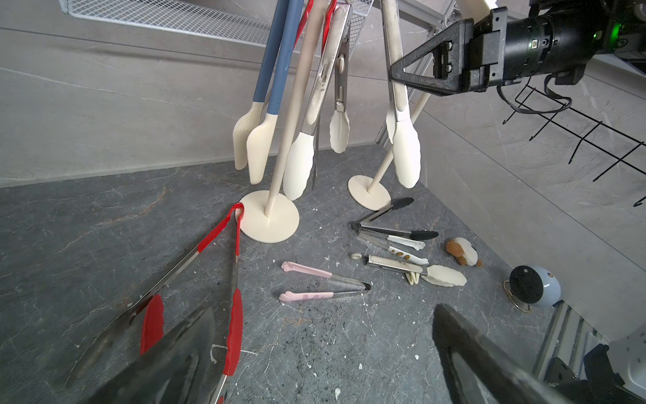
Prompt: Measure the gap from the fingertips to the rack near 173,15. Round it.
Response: ~0.42 m

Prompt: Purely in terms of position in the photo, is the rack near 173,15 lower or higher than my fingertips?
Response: higher

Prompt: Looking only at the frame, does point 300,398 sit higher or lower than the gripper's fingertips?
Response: lower

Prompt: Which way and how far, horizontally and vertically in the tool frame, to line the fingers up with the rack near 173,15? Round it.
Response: 0.21 m to the left, then 0.15 m up

